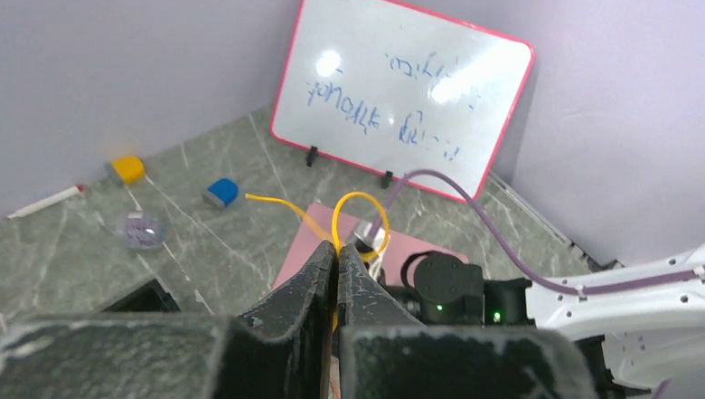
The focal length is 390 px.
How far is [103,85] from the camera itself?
0.57 m

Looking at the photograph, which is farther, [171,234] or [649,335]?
[171,234]

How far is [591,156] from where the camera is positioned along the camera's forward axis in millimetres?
714

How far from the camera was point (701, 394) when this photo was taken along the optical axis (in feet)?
2.11

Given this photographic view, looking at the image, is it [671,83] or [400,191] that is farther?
[400,191]

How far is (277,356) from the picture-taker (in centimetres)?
4.4

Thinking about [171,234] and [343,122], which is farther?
[343,122]

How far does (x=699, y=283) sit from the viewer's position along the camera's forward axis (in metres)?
0.32

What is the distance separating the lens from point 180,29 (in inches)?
23.30

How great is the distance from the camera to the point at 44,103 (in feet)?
1.76

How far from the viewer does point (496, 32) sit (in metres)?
0.67

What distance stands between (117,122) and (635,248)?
95.4 cm

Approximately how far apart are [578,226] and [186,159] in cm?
79.5

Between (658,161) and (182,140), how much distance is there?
0.84 metres

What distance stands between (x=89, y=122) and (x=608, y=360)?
0.81 meters

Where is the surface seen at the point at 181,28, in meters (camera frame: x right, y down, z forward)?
(-0.261, -0.260, 0.593)

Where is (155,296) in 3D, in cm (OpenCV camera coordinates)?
(-26.3, 13.0, 52.1)

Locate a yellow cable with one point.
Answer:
(386, 227)
